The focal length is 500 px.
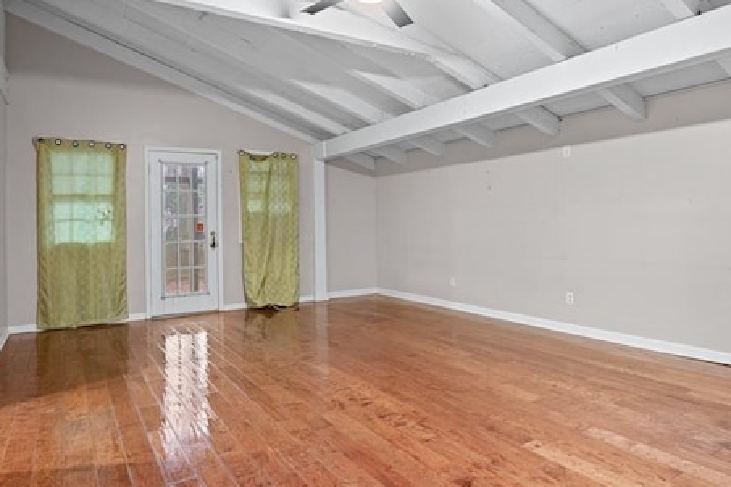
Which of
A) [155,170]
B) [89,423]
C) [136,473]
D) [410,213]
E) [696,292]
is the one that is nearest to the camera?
[136,473]

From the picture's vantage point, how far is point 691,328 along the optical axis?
4.33 m

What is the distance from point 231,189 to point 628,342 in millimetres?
5050

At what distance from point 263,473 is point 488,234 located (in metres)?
4.53

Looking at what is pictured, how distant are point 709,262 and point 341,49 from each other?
12.4ft

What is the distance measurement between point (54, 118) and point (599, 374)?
621 cm

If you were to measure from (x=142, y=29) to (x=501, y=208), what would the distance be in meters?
4.61

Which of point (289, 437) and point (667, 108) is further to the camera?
point (667, 108)

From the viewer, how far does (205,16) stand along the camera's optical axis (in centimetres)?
478

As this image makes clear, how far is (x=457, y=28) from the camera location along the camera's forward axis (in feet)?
13.5

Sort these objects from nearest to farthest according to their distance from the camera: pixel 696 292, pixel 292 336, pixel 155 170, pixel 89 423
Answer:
pixel 89 423, pixel 696 292, pixel 292 336, pixel 155 170

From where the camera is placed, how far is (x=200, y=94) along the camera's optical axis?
6.54 meters

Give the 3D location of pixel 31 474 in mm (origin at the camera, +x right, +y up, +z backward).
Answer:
(-1595, -1104, -2310)

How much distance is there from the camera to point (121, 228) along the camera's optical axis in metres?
5.93

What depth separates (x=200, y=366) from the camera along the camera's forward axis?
411cm

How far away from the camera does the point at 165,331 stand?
5489 millimetres

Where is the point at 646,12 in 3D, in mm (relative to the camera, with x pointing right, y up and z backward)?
(1913, 1583, -3448)

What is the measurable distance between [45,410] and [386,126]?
445 centimetres

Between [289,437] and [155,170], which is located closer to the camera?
[289,437]

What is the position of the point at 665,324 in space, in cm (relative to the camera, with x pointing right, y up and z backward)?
(266, -72, -450)

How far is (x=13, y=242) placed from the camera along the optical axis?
17.7ft

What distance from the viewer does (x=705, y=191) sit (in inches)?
166

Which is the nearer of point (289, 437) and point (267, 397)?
point (289, 437)
